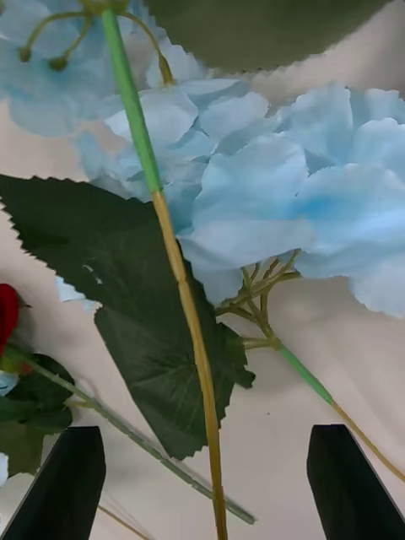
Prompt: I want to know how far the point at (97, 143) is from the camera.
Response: 17 cm

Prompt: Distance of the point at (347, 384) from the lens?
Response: 19 cm

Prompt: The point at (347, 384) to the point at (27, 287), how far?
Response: 22 cm

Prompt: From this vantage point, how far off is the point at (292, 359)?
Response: 19 cm

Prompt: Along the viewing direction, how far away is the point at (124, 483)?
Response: 33 cm

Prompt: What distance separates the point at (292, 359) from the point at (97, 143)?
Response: 16 cm

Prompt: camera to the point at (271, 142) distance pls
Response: 8 cm

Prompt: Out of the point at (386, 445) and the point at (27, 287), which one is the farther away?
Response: The point at (27, 287)

